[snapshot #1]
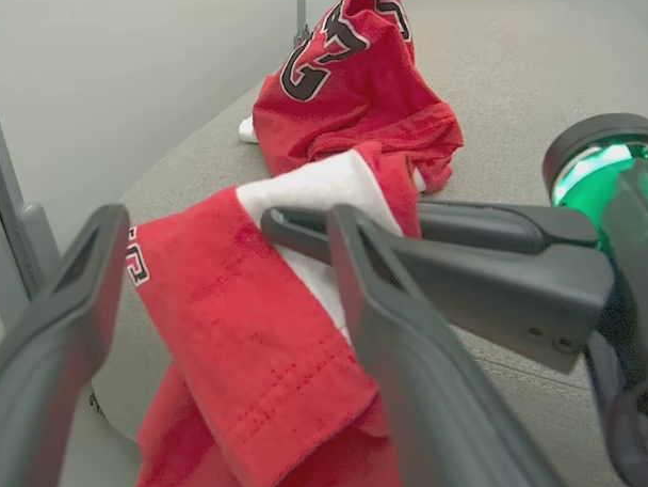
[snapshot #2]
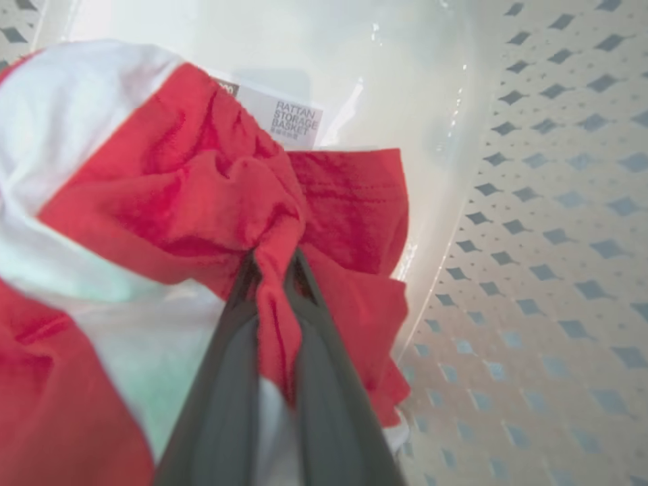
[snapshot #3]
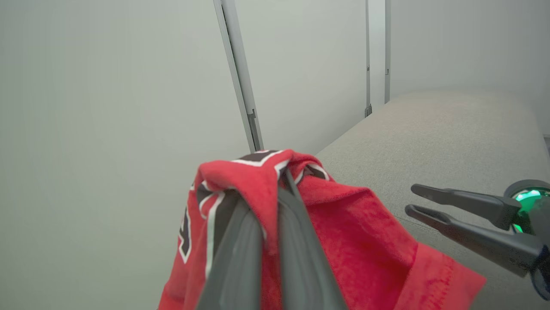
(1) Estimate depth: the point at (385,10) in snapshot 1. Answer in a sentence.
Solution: The z-distance from the camera to the point at (385,10) in snapshot 1 is 40 cm.
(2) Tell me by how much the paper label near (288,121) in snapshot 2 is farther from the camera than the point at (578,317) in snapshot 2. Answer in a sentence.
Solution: The paper label near (288,121) in snapshot 2 is more remote from the camera than the point at (578,317) in snapshot 2 by 5 cm.
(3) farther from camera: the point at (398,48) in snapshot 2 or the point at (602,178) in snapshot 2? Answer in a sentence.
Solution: Measured from the camera, the farther of the point at (398,48) in snapshot 2 and the point at (602,178) in snapshot 2 is the point at (398,48) in snapshot 2.
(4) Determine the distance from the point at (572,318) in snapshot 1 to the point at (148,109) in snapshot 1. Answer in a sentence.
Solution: As the crow flies, the point at (572,318) in snapshot 1 to the point at (148,109) in snapshot 1 is 84 cm.
